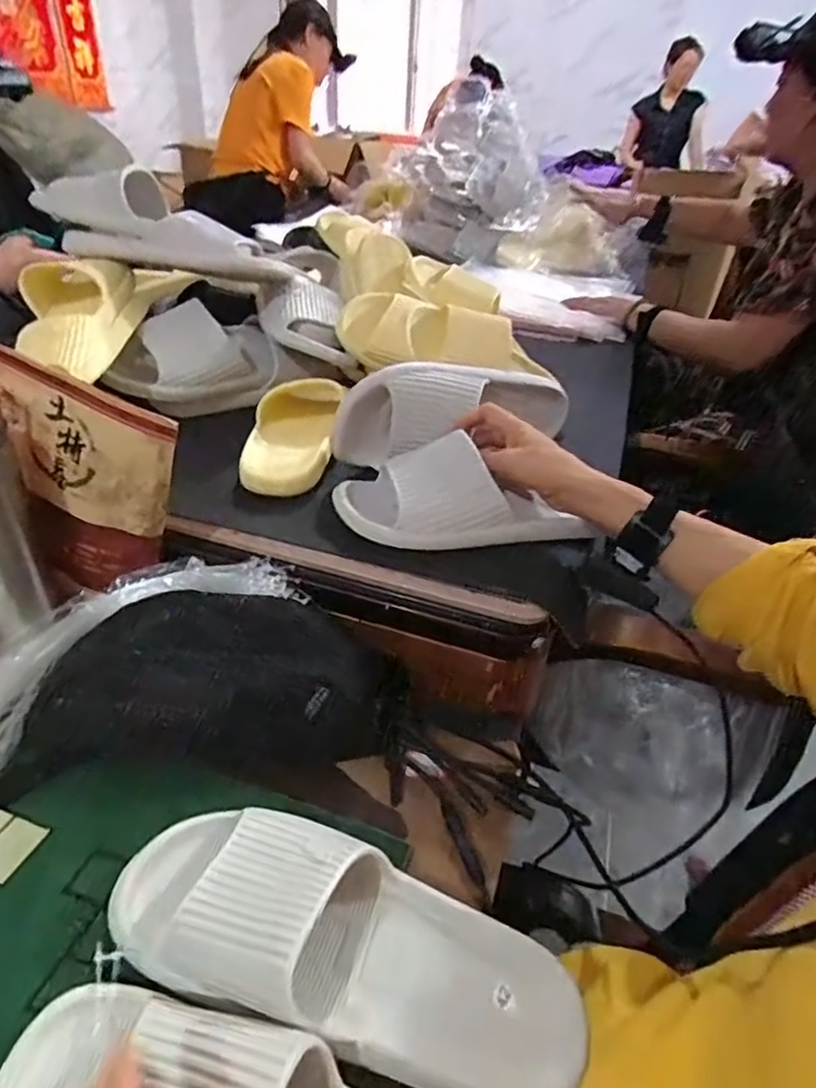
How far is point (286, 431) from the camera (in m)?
0.633
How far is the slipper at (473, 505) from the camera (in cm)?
55.2
